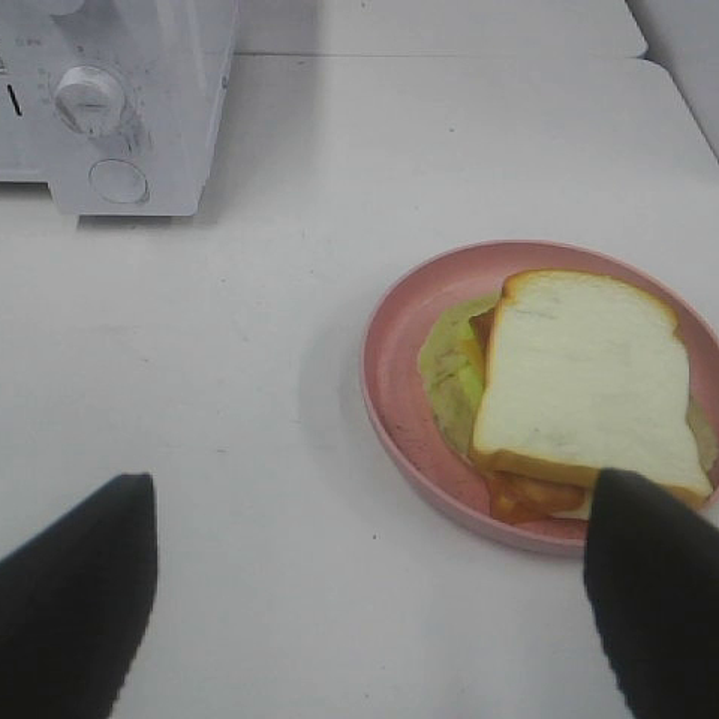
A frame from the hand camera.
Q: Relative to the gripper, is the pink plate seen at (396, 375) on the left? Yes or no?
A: No
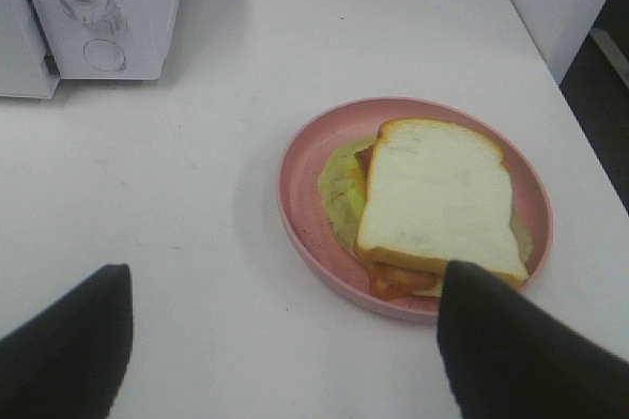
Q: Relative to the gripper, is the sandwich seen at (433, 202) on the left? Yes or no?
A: No
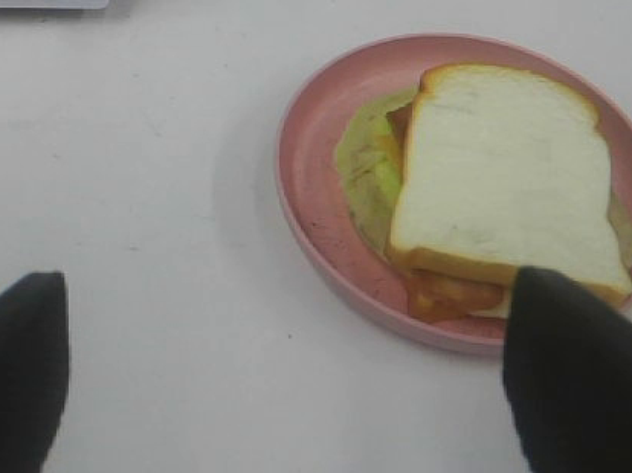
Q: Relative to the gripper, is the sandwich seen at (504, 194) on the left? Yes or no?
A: No
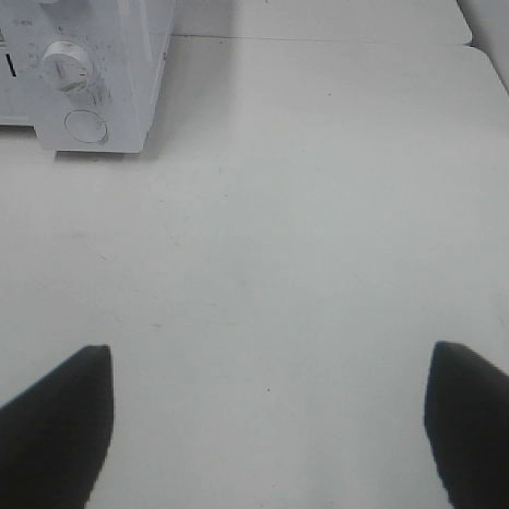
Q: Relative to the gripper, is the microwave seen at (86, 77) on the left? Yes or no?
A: Yes
